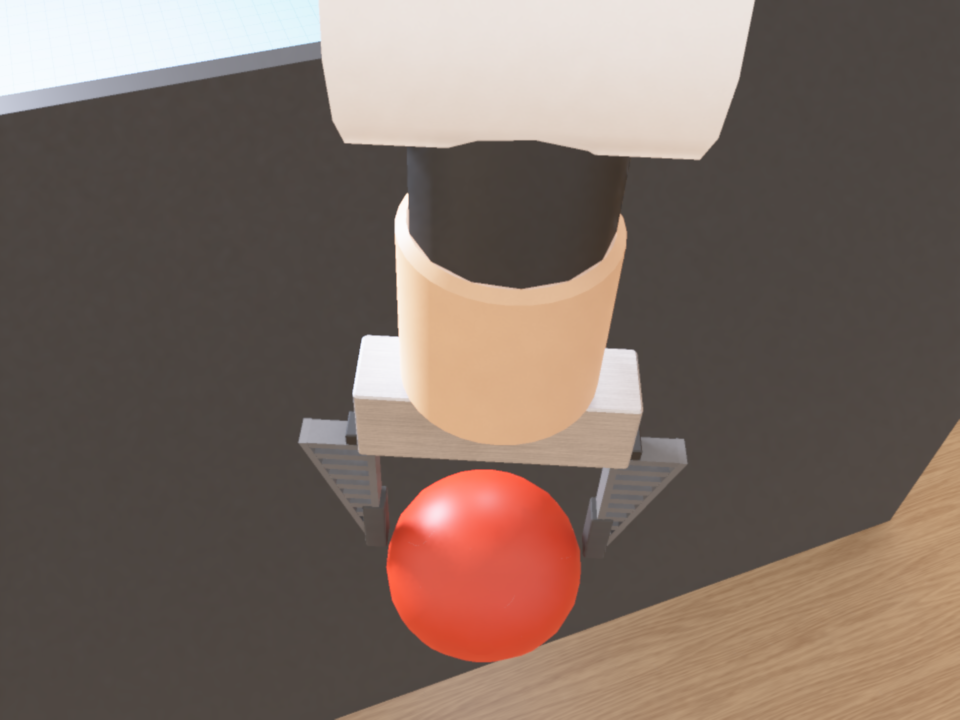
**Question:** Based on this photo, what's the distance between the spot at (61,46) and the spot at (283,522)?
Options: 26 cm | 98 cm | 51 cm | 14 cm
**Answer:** 51 cm

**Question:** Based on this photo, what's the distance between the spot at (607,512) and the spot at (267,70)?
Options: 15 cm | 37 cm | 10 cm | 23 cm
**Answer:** 37 cm

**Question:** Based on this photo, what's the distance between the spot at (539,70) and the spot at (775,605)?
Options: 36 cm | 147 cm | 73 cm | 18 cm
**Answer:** 147 cm

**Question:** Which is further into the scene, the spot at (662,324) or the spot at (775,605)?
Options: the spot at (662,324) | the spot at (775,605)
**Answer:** the spot at (775,605)

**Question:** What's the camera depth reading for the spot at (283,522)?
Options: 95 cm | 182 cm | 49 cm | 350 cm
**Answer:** 95 cm

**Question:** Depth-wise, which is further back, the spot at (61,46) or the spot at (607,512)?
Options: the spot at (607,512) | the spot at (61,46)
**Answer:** the spot at (61,46)

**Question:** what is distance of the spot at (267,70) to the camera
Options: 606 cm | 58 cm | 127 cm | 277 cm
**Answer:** 58 cm

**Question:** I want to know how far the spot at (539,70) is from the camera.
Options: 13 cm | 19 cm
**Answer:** 19 cm

